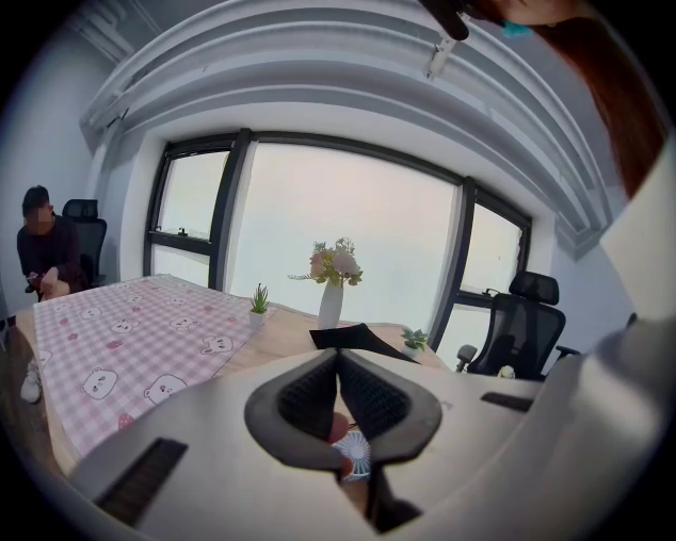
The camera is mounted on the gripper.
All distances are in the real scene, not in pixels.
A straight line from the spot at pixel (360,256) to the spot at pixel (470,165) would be 38.8 inches long.
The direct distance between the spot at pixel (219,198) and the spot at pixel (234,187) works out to 5.0 inches.
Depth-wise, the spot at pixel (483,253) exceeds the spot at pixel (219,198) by 5.5 inches.
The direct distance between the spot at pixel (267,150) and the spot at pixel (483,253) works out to 72.7 inches.
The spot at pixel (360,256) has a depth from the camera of 41.7 inches.
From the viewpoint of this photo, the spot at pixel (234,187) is 36.6 inches away.
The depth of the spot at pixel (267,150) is 37.6 inches.
